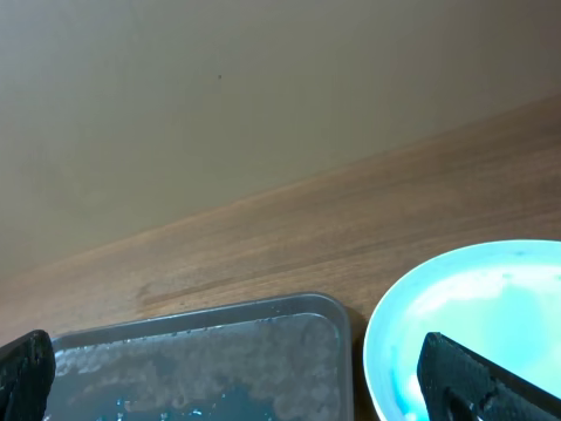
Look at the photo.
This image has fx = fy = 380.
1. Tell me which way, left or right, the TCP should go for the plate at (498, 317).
right
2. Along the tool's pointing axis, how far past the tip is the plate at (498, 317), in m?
0.139 meters
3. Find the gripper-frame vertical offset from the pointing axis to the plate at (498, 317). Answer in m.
down 0.108 meters
